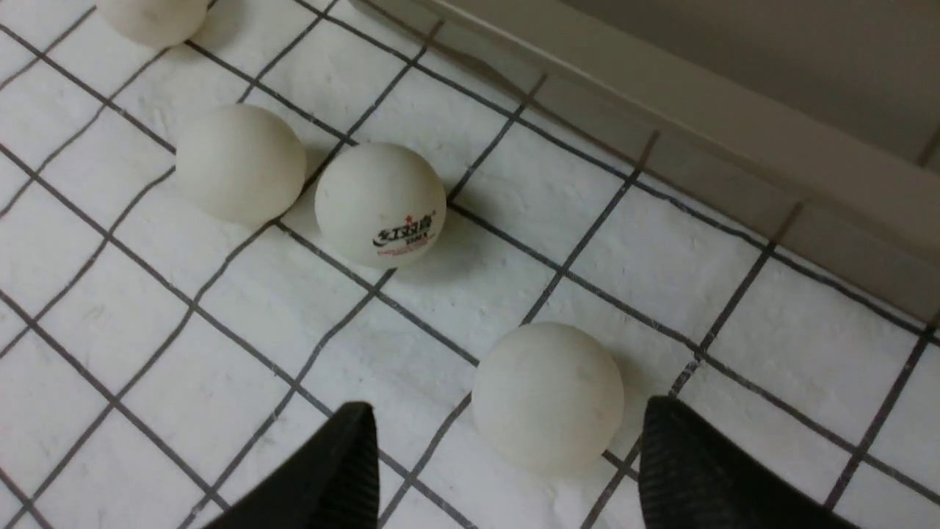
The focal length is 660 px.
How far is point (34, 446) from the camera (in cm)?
22.1
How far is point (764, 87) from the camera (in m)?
0.225
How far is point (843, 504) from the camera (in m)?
0.174
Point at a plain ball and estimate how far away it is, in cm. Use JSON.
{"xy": [546, 384], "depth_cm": 16.4}
